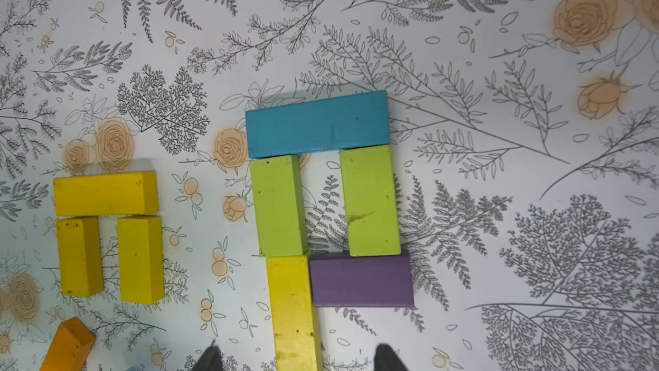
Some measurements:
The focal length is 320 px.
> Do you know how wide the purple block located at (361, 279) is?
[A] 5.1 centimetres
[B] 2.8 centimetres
B
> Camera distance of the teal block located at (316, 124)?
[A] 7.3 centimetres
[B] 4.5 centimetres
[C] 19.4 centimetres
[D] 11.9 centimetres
C
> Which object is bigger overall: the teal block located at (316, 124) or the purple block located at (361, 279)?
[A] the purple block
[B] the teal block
B
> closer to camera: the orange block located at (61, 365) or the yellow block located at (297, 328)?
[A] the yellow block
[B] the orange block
A
